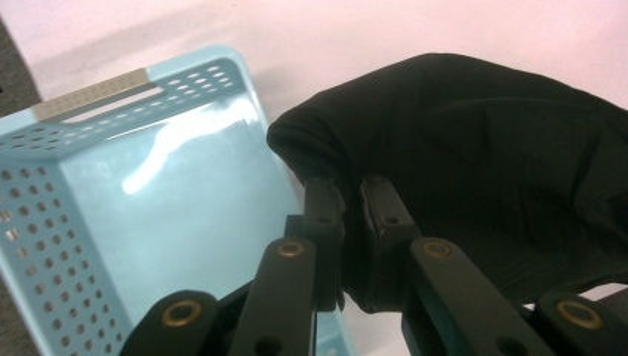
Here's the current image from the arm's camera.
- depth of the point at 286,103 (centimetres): 30.6
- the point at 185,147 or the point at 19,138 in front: point at 19,138
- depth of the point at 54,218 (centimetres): 27.0
